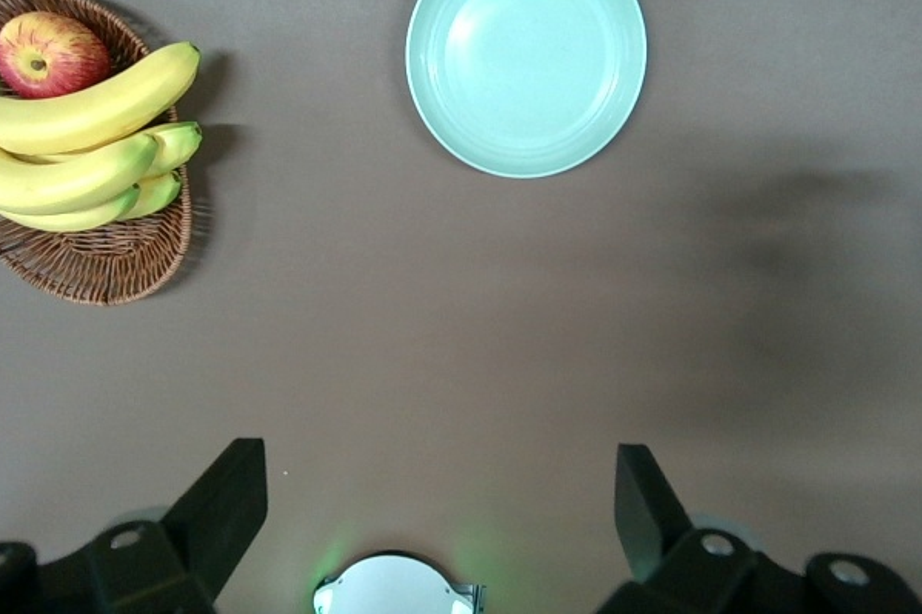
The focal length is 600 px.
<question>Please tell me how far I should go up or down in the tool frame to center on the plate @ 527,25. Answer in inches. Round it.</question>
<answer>Up by 9 in.</answer>
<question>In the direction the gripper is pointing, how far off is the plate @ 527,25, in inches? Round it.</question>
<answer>About 14 in.</answer>
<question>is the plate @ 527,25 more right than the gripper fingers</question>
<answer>yes</answer>
